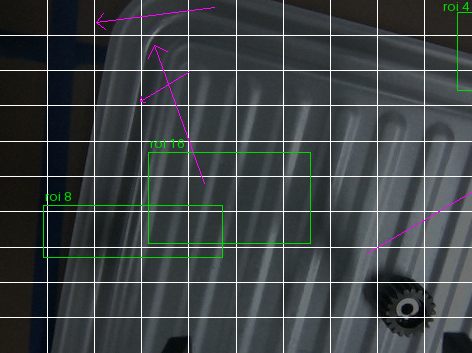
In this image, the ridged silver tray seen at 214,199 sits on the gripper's left.
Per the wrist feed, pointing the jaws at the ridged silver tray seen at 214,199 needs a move up.
